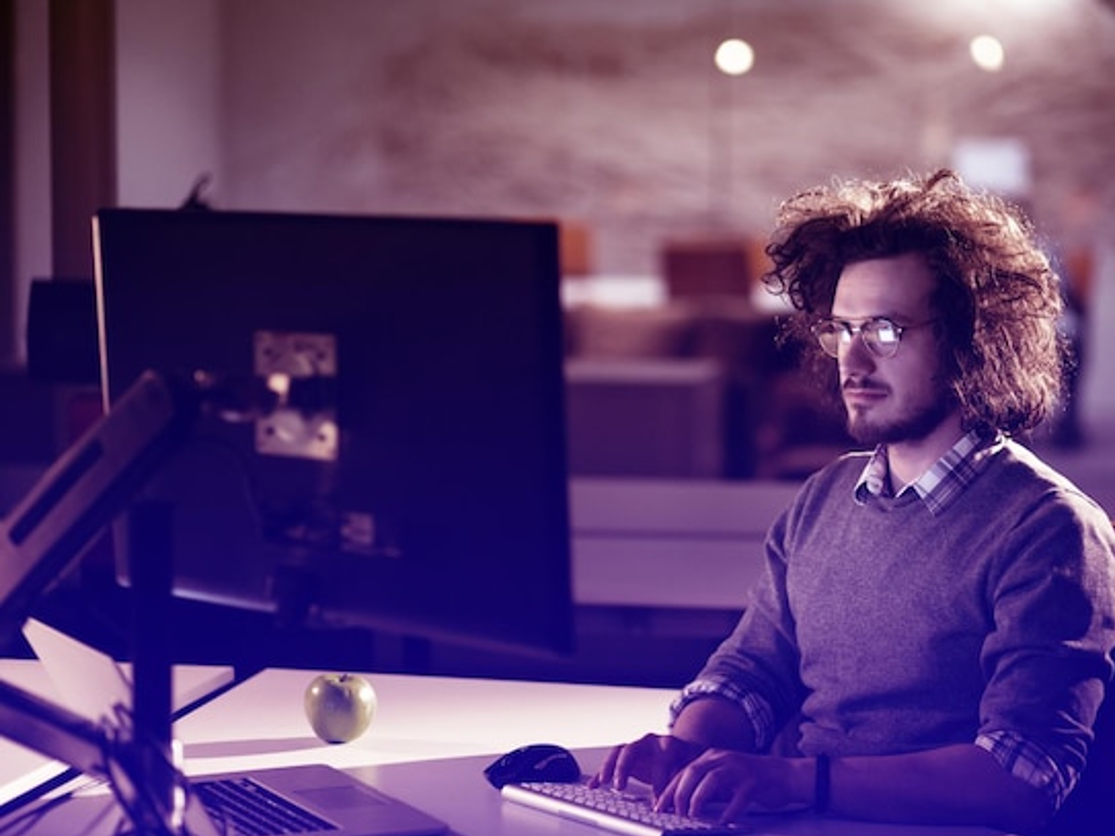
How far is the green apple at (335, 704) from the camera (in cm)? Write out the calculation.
Edge pixels: (303, 707), (376, 707)
True span ≈ 8.1 cm
Apparent span = 376 − 303 = 73 px
Focal length ≈ 2790 px
Distance from the camera = focal length × true span / apparent span = 2790 × 8.1 / 73 = 309.6 cm
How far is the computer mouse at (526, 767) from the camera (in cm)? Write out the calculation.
Edge pixels: (483, 772), (579, 764)
True span ≈ 9.8 cm
Apparent span = √((579 − 483)² + (772 − 764)²) = 96 px
Distance from the camera = focal length × true span / apparent span = 2790 × 9.8 / 96 = 284.8 cm
